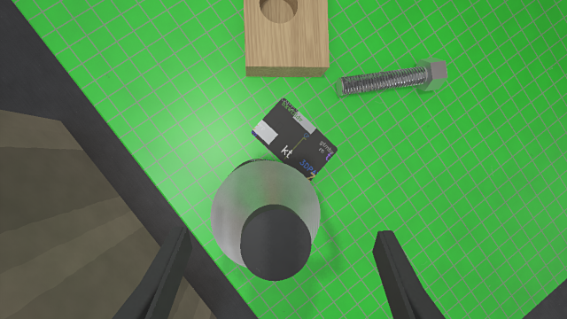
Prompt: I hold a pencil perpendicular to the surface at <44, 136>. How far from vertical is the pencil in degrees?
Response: 90°.

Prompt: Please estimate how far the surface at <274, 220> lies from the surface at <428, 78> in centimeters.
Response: 27.0 cm.

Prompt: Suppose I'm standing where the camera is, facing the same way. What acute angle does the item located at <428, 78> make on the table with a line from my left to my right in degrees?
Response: 9°.

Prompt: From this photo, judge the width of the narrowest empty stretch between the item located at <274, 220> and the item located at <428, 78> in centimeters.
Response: 10.1 cm.

